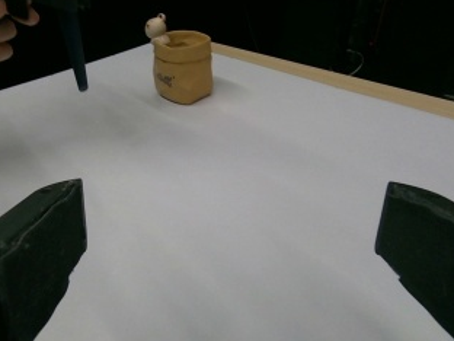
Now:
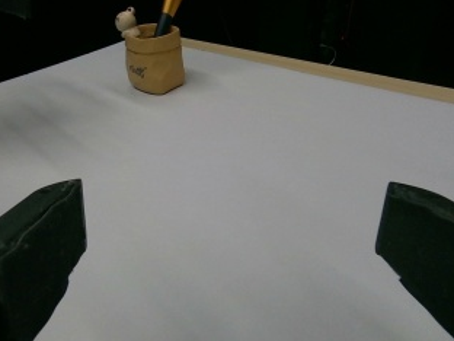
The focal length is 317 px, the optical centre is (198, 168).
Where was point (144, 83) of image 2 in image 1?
[171, 92]
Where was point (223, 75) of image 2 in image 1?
[251, 85]
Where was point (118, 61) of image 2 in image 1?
[145, 66]
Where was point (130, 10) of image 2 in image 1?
[161, 17]
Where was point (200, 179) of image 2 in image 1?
[226, 201]
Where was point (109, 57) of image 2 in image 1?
[136, 59]
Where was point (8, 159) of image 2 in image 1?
[32, 164]
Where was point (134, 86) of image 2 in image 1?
[161, 94]
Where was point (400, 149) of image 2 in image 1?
[440, 182]
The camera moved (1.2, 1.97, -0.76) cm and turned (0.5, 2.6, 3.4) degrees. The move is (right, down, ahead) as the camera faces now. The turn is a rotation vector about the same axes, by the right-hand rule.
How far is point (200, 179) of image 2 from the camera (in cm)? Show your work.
In image 1: (226, 201)
Lens distortion: small
Corrected for the turn = (226, 201) rotated by (-0.5, -2.6, -3.4) degrees = (214, 202)
Disparity in y = 202 - 179 = 23 px
Pixels from centre = 202 - 168 = 34 px
Depth = (focal length · move down - pixels from centre · move ahead) / disparity = (317 · 1.97 - 34 · (-0.76)) / 23 = (624.49 - (-25.84)) / 23 = 650.33 / 23 = 28.3 cm
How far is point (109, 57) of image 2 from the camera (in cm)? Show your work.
In image 1: (136, 59)
Lens distortion: small
Corrected for the turn = (136, 59) rotated by (-0.5, -2.6, -3.4) degrees = (115, 65)
Disparity in y = 65 - 57 = 8 px, too small to triangulate
Depth ≈ 59.4 cm
